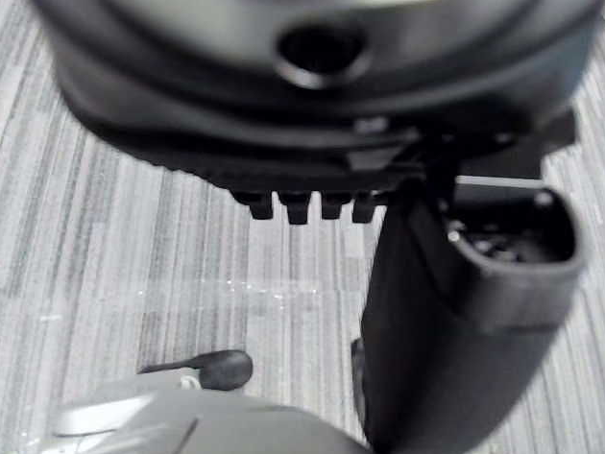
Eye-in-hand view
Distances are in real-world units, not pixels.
Between pixel (182, 237) and pixel (121, 66), the distance is 23.0 in.
distance from pixel (575, 164) to pixel (140, 237) is roughly 51.7 in
The Euclidean distance from pixel (80, 247) to pixel (346, 299) measures 20.7 in.
From where the picture was taken, pixel (575, 164) is about 36.9 in away.
The estimated depth of pixel (182, 237) from the camera is 23.2 in.
